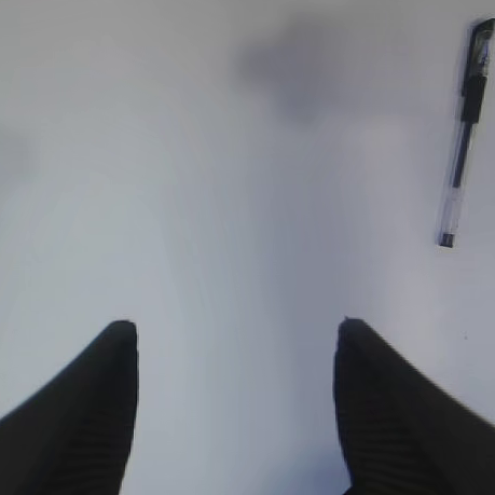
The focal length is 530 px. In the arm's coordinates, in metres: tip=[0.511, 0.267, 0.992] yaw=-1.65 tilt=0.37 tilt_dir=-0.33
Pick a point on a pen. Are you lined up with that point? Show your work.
Pen: pixel (482, 33)
Going straight down, the gripper lands at: (200, 263)
Error right in the picture ≈ 0.183 m
Error up in the picture ≈ 0.150 m
Picture right, in the arm's axes = (cos(yaw), sin(yaw)) = (cos(-1.65), sin(-1.65)) = (-0.079, -0.997)
Picture up, in the arm's axes = (-sin(yaw), cos(yaw)) = (0.997, -0.079)
Move = error right * picture right + error up * picture up = 0.183 * (-0.079, -0.997) + 0.150 * (0.997, -0.079) = (0.135, -0.194) m
New position = tip + move = (0.511, 0.267) + (0.135, -0.194) = (0.646, 0.073) m
Length of the move = sqrt(0.135^2 + (-0.194)^2) = 0.236 m
Lined up (within 0.02 m)? 0.236 >= 0.02, so no
